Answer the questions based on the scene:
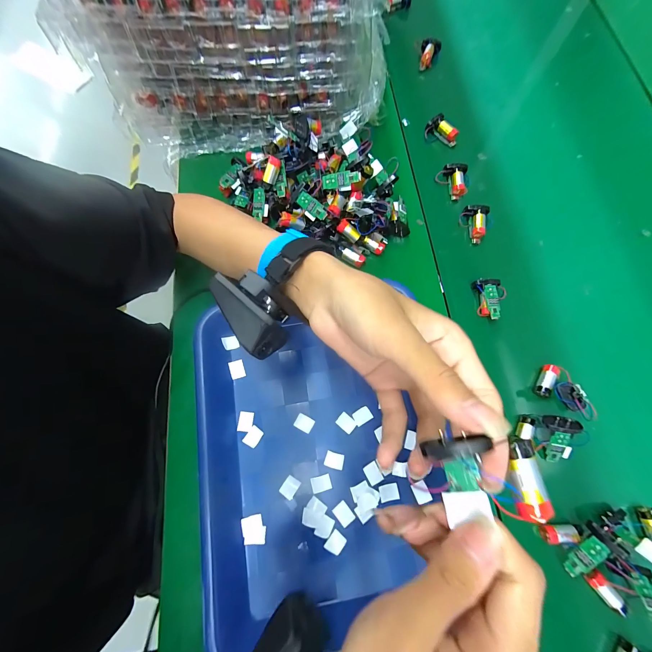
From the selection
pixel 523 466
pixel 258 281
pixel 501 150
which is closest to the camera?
pixel 523 466

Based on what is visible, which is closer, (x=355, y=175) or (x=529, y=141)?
(x=355, y=175)

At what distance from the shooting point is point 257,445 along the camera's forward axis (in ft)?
1.02

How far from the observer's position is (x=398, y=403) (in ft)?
0.65

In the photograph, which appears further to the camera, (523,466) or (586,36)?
(586,36)

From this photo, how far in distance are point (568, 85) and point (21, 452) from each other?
85.2 centimetres

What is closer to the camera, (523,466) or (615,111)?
(523,466)

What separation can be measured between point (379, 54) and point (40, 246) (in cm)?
50.7

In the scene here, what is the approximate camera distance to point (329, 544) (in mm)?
286

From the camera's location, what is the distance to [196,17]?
10.72 inches

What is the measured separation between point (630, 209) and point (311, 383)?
1.690 feet

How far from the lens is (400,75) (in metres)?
0.49

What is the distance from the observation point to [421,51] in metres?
0.49

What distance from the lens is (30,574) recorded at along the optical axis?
0.22 meters

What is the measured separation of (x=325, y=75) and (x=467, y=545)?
1.469 feet

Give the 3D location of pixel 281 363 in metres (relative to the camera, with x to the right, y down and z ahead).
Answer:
(-0.053, 0.044, 0.340)

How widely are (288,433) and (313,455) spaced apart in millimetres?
36

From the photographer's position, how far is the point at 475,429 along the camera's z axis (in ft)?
0.40

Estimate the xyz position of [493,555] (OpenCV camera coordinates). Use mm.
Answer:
(72, 98, 123)

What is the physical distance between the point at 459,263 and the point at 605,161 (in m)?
0.29

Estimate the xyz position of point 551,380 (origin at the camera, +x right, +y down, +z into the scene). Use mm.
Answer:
(256, 62, 327)

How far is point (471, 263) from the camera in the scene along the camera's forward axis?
0.41 meters

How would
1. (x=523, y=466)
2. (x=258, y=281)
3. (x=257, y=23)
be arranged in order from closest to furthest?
1. (x=523, y=466)
2. (x=258, y=281)
3. (x=257, y=23)
